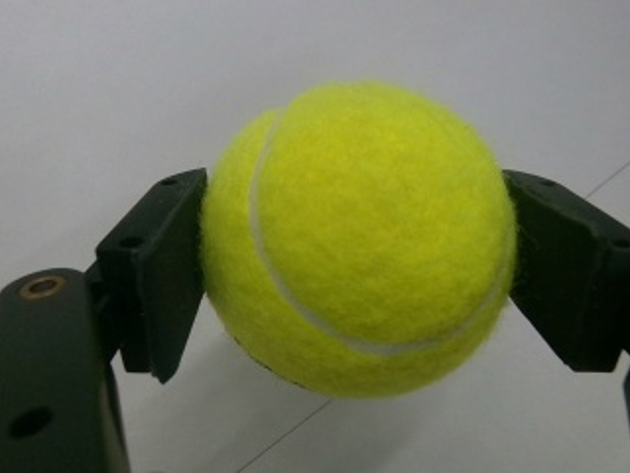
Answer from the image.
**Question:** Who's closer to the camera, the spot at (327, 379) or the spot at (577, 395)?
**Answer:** The spot at (327, 379).

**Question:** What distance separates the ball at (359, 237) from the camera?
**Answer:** About 2.9 in.

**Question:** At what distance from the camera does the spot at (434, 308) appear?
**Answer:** About 3.0 in.

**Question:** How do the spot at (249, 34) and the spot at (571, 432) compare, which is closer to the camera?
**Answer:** The spot at (571, 432).

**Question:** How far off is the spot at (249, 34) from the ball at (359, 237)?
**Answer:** About 6.6 in.

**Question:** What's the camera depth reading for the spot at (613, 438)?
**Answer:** About 5.9 in.

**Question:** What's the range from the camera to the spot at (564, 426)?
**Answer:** About 5.9 in.

